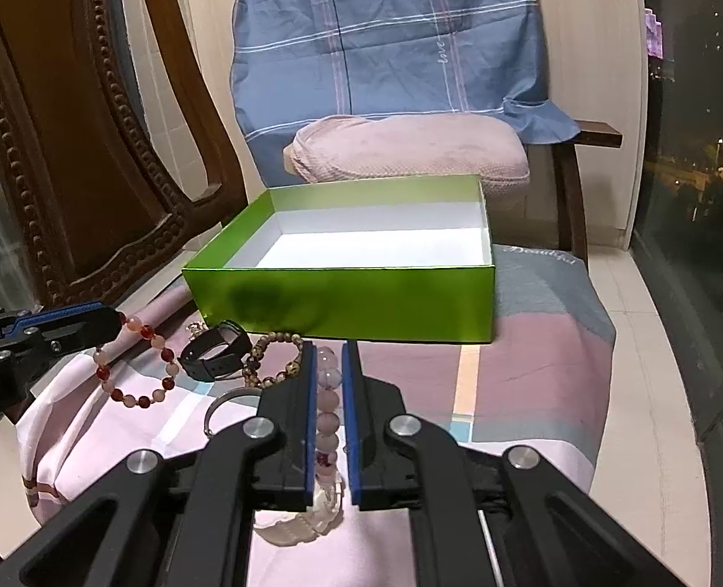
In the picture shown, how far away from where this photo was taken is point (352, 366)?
108 mm

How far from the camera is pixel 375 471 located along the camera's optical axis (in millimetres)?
69

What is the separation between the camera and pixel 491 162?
453mm

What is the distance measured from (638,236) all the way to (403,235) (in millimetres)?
1043

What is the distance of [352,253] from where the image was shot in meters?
0.448

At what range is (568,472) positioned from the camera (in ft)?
0.626

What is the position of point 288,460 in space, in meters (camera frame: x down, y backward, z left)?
(0.035, -0.073, 0.014)

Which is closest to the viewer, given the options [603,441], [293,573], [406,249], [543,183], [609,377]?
[293,573]

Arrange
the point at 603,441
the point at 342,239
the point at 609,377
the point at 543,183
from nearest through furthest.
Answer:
the point at 609,377, the point at 342,239, the point at 603,441, the point at 543,183

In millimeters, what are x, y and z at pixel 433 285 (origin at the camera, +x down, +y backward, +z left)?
(-5, -275, -52)

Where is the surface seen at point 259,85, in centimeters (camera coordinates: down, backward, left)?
(-61.7, -99.1, 30.0)

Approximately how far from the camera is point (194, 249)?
0.424 m

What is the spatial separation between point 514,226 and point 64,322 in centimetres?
125.5

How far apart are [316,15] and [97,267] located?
1010 millimetres

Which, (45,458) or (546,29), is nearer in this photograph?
(45,458)

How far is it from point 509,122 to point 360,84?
0.440 meters

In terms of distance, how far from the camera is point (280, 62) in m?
0.984

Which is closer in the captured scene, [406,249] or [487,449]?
[487,449]

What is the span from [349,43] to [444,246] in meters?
0.844

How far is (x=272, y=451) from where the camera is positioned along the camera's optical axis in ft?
0.246

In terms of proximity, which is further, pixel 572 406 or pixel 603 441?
pixel 603 441

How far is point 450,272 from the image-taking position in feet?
0.871

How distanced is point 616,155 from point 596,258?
341 mm
